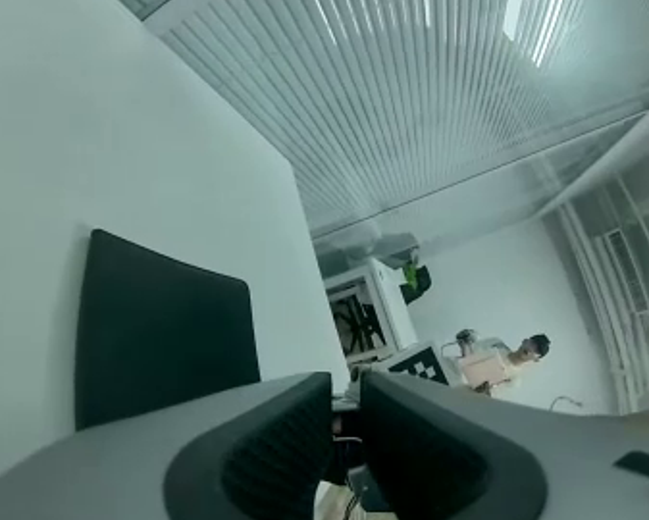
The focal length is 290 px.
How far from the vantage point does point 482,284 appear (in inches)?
152.34

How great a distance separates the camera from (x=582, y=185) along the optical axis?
2550mm

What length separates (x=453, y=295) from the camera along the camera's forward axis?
12.941ft

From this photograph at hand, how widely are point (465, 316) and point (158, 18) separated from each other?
443.9 cm

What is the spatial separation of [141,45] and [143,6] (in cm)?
6.6

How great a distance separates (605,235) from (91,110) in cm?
464.6

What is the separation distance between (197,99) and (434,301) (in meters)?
4.108

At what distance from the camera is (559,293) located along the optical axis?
144.32 inches

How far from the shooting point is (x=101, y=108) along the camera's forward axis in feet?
0.726

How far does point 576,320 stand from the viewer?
3.608 m

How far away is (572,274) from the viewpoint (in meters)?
3.616

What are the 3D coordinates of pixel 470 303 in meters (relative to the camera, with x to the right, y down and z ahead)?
(2.111, 0.656, 3.906)

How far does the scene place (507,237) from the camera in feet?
12.420

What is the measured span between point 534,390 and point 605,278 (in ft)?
6.637

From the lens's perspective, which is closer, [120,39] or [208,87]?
[120,39]

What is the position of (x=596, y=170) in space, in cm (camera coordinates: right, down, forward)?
(264.8, -84.0, 207.9)

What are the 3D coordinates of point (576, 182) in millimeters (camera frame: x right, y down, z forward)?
(2555, -760, 2274)

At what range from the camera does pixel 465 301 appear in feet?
12.854

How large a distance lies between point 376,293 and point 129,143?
4.285 feet
